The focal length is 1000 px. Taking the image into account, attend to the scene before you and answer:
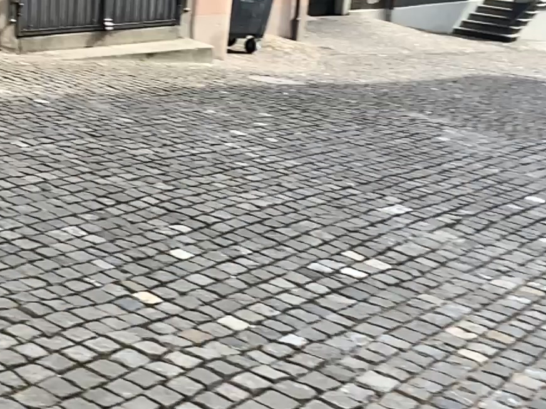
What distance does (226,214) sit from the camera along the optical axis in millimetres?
4911

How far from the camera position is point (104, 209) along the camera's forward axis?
4646 mm

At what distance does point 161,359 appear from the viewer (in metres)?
3.14

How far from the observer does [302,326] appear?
364 centimetres

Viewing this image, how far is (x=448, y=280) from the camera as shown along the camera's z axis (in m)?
4.44

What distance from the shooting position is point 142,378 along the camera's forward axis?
9.78ft

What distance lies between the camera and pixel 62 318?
3329 millimetres

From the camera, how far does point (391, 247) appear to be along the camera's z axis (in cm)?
479

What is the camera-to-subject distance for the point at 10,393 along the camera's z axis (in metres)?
2.74
